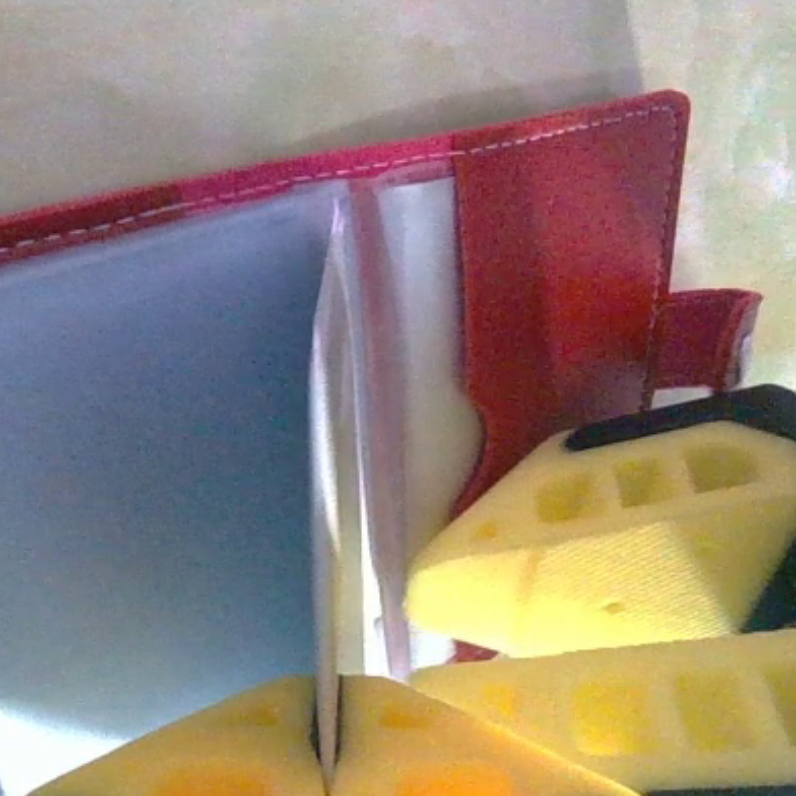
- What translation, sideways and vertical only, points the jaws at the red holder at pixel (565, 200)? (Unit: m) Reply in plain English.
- That's 0.039 m to the right and 0.040 m up.
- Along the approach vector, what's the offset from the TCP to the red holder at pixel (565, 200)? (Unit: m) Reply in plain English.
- 0.067 m in the pointing direction.
